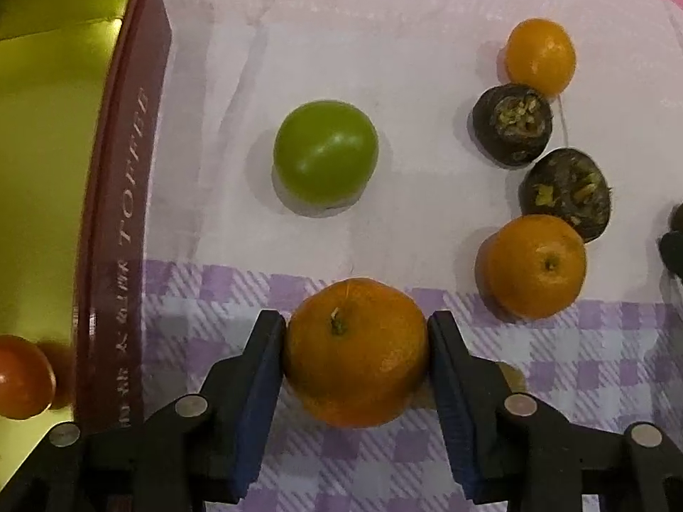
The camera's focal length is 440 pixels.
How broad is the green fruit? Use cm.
3.6 centimetres
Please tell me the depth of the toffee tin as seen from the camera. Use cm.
13.1 centimetres
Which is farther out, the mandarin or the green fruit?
the green fruit
